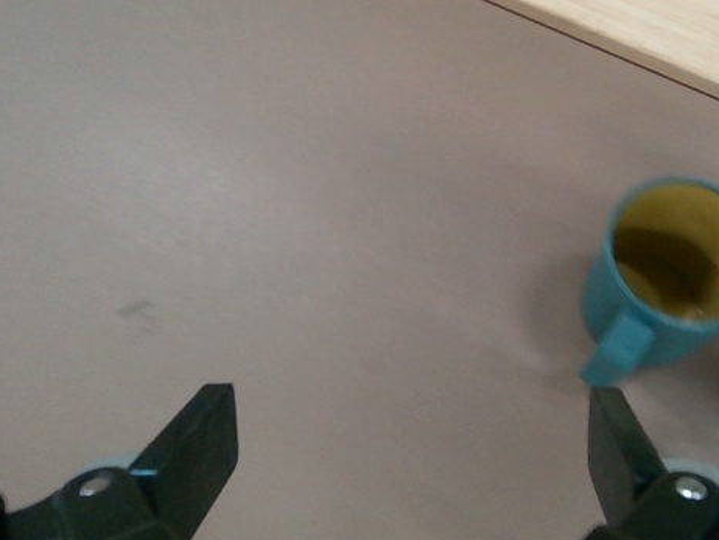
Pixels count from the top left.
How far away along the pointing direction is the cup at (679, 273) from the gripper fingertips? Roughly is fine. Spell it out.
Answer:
twenty-two centimetres
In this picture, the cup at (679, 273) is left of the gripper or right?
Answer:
right
